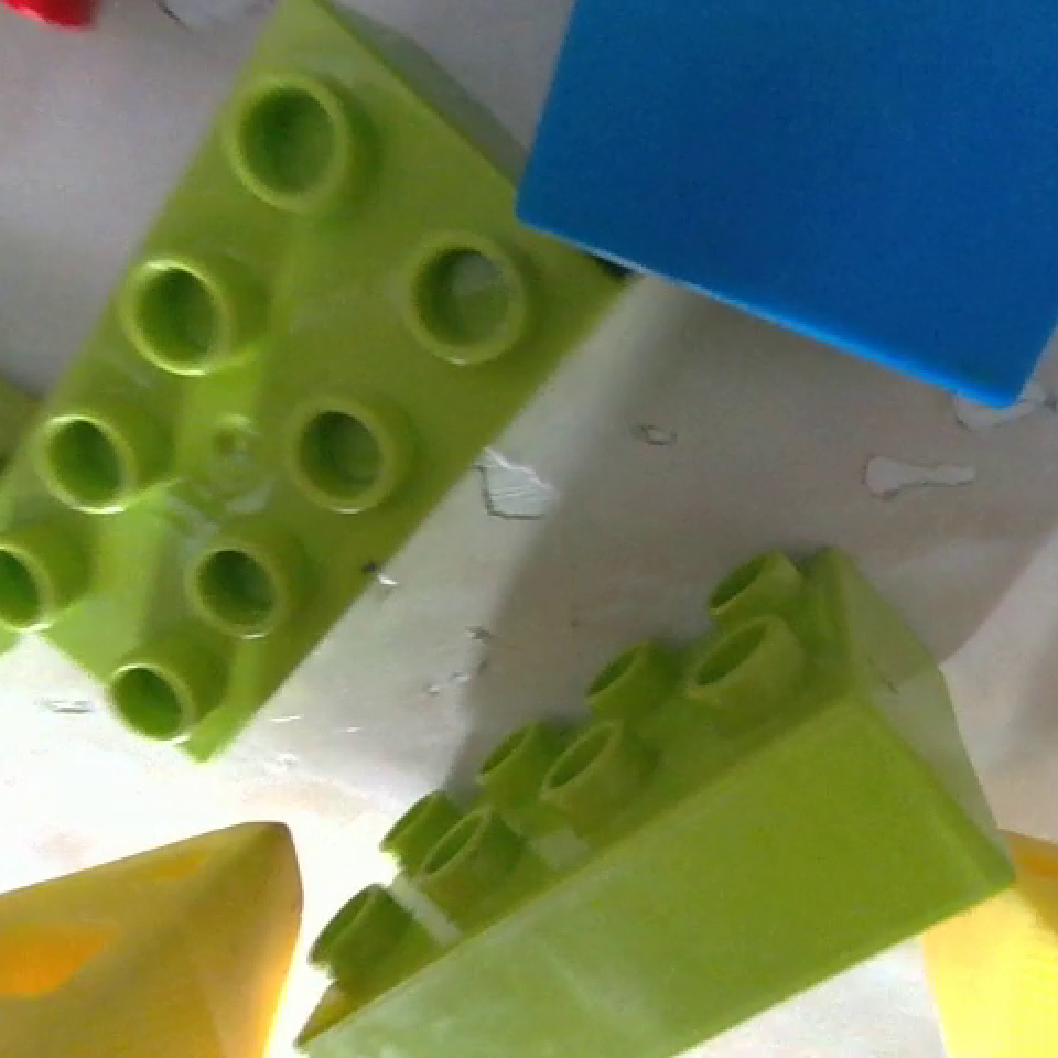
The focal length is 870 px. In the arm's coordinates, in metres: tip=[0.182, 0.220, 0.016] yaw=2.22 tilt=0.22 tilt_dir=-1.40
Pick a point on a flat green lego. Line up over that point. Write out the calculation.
Flat green lego: pixel (274, 375)
Where the gripper would land: (610, 865)
Error right in the image: about -0.026 m
Error up in the image: about 0.054 m
Image right, in the arm's axes = (cos(yaw), sin(yaw)) = (cos(2.22), sin(2.22)) = (-0.605, 0.797)
Image up, in the arm's axes = (-sin(yaw), cos(yaw)) = (-0.797, -0.605)
Move = error right * image right + error up * image up = -0.026 * (-0.605, 0.797) + 0.054 * (-0.797, -0.605) = (-0.027, -0.053) m
New position = tip + move = (0.182, 0.220) + (-0.027, -0.053) = (0.155, 0.167) m
Distance to move = sqrt((-0.027)^2 + (-0.053)^2) = 0.059 m
Lined up before moving (within 0.02 m)? 0.059 >= 0.02, so no
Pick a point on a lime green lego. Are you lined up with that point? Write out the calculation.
Lime green lego: pixel (671, 882)
Where the gripper would land: (610, 865)
Error right in the image: about 0.008 m
Error up in the image: about 0.016 m
Image right, in the arm's axes = (cos(yaw), sin(yaw)) = (cos(2.22), sin(2.22)) = (-0.605, 0.797)
Image up, in the arm's axes = (-sin(yaw), cos(yaw)) = (-0.797, -0.605)
Move = error right * image right + error up * image up = 0.008 * (-0.605, 0.797) + 0.016 * (-0.797, -0.605) = (-0.018, -0.003) m
New position = tip + move = (0.182, 0.220) + (-0.018, -0.003) = (0.164, 0.217) m
Distance to move = sqrt((-0.018)^2 + (-0.003)^2) = 0.018 m
Lined up (within 0.02 m)? 0.018 < 0.02, so yes
